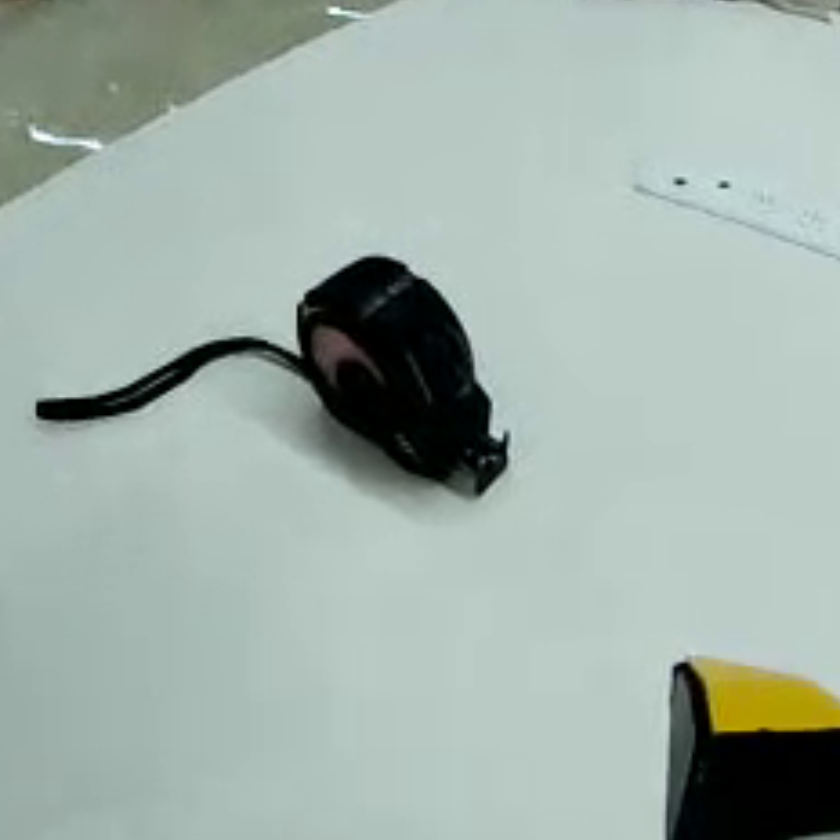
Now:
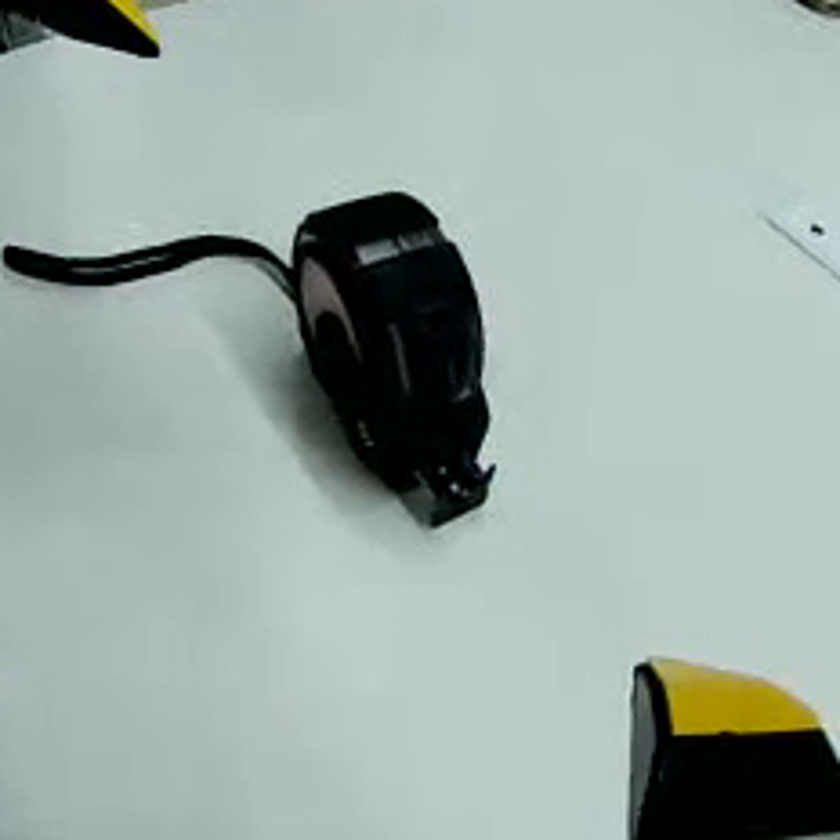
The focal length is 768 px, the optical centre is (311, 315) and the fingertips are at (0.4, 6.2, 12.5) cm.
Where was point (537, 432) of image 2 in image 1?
[524, 405]
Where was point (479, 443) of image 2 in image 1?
[487, 420]
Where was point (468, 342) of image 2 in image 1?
[457, 350]
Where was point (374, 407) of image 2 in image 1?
[406, 419]
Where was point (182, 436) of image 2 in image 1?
[256, 500]
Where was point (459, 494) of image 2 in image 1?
[489, 462]
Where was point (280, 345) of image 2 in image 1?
[303, 409]
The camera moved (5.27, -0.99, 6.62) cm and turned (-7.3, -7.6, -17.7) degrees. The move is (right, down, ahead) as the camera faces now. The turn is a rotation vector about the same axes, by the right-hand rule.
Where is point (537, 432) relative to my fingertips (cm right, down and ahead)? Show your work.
Same point in image 1: (524, 405)
Lens distortion: small
Corrected for the turn = (524, 405) rotated by (7.3, 7.6, 17.7) degrees = (609, 388)
Parallax in x = 609 - 537 = 72 px
Pixels from centre = 609 - 311 = 298 px
Depth = (focal length · move right - pixels from centre · move ahead) / parallax = (768 · 5.27 - 298 · 6.62) / 72 = (4047.36 - 1972.76) / 72 = 2074.6 / 72 = 28.8 cm
Right of the camera ≈ 8.9 cm
Down from the camera ≈ 4.6 cm
Offset = (right, down, depth) - fingertips = (8.9, 4.6, 28.8) - (0.4, 6.2, 12.5) = (8.5, -1.6, 16.3) cm
Between the fingers? no
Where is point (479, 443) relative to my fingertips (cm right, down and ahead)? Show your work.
Same point in image 1: (487, 420)
Lens distortion: small
Corrected for the turn = (487, 420) rotated by (7.3, 7.6, 17.7) degrees = (567, 390)
Parallax in x = 567 - 479 = 88 px
Pixels from centre = 567 - 311 = 256 px
Depth = (focal length · move right - pixels from centre · move ahead) / parallax = (768 · 5.27 - 256 · 6.62) / 88 = (4047.36 - 1694.72) / 88 = 2352.64 / 88 = 26.7 cm
Right of the camera ≈ 6.0 cm
Down from the camera ≈ 4.6 cm
Offset = (right, down, depth) - fingertips = (6.0, 4.6, 26.7) - (0.4, 6.2, 12.5) = (5.6, -1.6, 14.2) cm
Between the fingers? no
